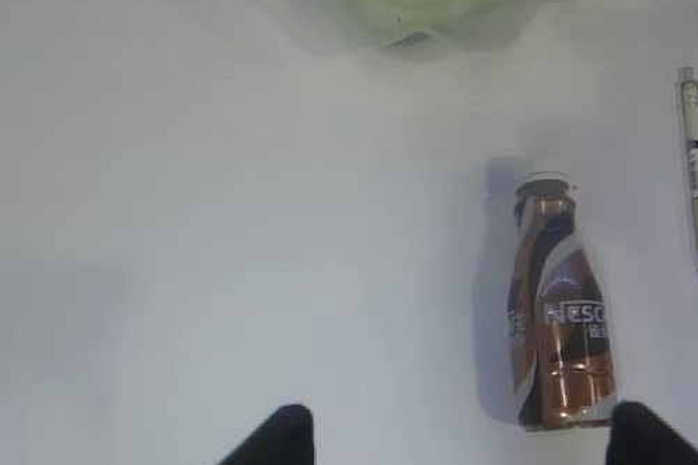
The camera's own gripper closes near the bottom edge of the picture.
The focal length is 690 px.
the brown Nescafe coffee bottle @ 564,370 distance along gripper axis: 23.3 cm
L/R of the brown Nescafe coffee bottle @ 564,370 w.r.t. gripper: right
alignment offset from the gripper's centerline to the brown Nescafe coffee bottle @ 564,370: right by 5.9 cm; down by 11.4 cm
